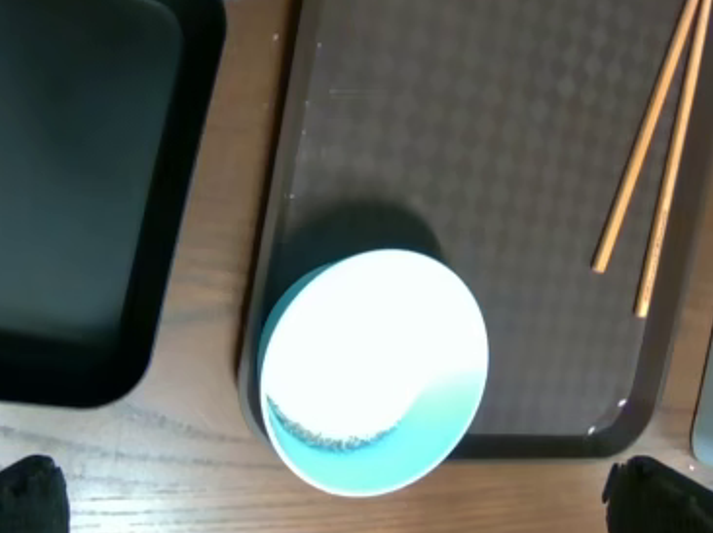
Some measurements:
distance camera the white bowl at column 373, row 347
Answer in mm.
333 mm
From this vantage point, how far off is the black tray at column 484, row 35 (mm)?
350 mm
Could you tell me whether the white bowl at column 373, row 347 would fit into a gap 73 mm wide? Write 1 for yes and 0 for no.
0
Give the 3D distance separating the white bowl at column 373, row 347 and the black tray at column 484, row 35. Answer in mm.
182 mm
